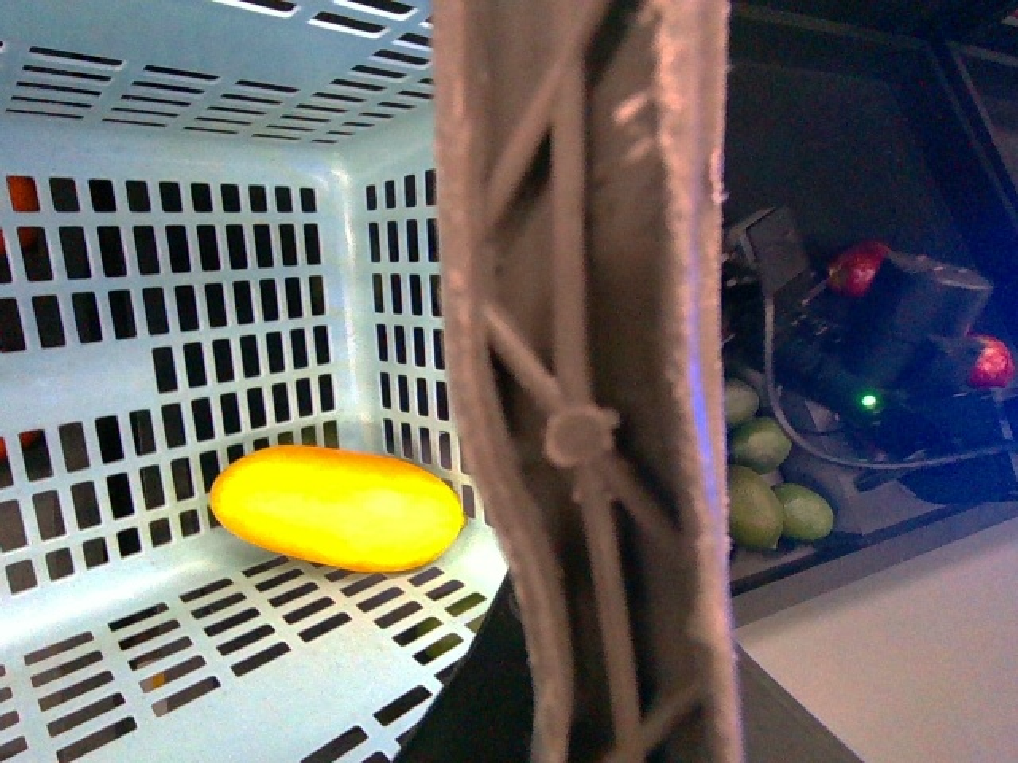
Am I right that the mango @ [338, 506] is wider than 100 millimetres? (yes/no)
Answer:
No
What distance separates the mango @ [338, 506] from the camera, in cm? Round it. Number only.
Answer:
29
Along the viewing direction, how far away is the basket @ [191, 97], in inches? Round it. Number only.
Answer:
9
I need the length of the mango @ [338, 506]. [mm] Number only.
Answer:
118
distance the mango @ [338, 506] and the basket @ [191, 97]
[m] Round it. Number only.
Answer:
0.17
